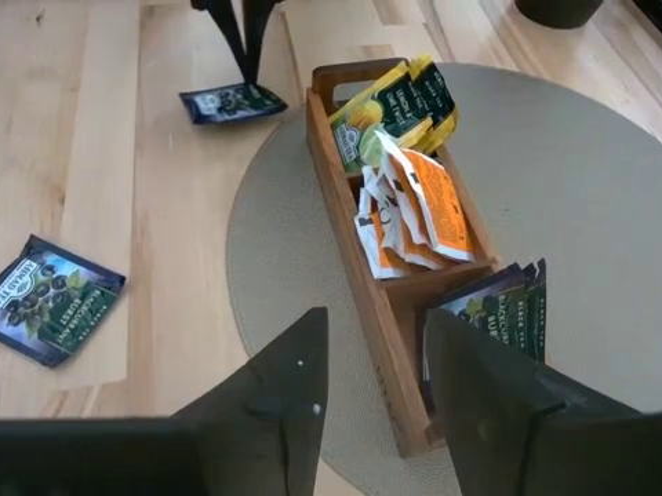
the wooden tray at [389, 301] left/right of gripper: right
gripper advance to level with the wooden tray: 5.1in
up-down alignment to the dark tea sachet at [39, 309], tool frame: down: 2.8in
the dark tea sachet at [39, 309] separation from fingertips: 9.8in
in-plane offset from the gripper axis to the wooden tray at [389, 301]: right: 0.6in, down: 2.3in
